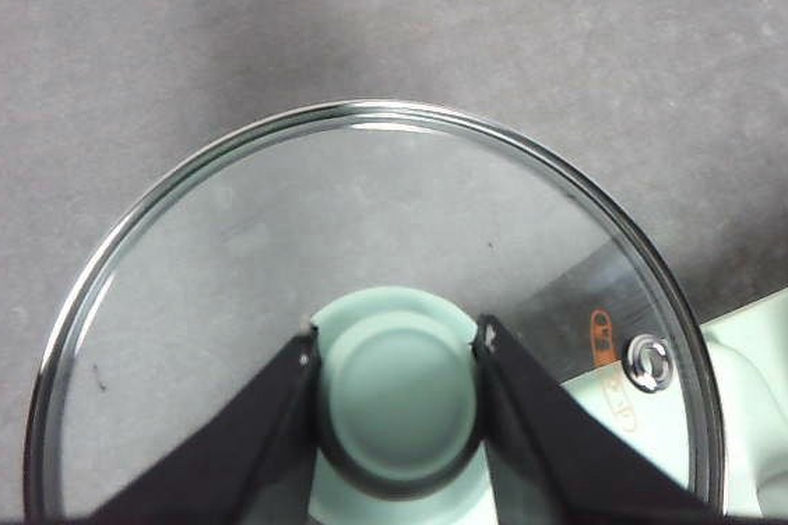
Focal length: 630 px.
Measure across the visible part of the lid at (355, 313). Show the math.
True size: about 14.8 cm
Edges: (60, 313), (688, 313)
Size in the image = 688 - 60 = 628 px
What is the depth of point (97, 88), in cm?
40.2
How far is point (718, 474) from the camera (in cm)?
14.3
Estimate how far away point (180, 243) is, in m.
0.16
